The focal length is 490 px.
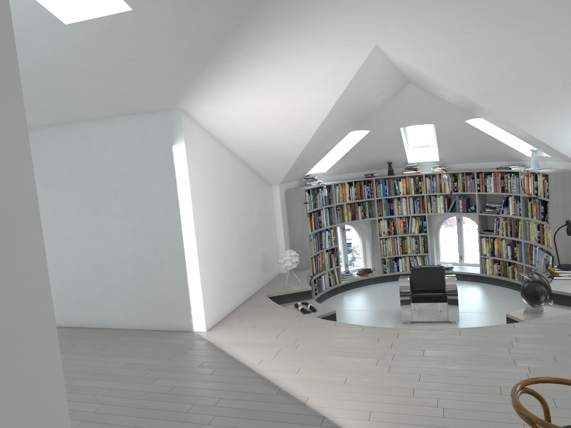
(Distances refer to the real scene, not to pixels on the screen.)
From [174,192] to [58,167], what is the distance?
1.67 meters

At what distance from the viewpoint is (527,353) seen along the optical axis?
4.49 m

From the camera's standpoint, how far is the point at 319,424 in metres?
3.66

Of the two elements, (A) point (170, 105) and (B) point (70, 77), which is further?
(A) point (170, 105)

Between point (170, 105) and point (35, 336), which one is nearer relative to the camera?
point (35, 336)

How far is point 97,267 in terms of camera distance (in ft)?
20.4

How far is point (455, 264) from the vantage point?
9692 mm

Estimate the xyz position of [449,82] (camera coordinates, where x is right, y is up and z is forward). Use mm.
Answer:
(1586, 1129, 4791)

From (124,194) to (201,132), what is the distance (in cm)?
119

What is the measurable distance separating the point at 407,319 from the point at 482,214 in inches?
106

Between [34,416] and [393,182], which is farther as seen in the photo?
[393,182]

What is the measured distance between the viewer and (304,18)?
12.9ft

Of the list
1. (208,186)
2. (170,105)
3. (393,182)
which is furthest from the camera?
(393,182)

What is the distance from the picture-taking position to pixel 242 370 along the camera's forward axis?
15.4 ft

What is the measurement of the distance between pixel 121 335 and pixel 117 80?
3021mm

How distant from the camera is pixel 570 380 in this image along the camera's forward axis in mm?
2585

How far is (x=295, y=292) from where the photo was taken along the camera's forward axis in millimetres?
7204

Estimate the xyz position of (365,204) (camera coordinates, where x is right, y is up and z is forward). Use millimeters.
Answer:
(1532, -108, 9462)

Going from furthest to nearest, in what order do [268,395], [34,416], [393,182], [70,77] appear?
[393,182], [70,77], [268,395], [34,416]

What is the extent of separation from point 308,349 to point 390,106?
4.36 metres

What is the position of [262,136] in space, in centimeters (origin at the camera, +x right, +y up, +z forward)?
(-29, 79, 622)

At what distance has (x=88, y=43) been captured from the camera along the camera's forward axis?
4.41m

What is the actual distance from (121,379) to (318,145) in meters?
3.99
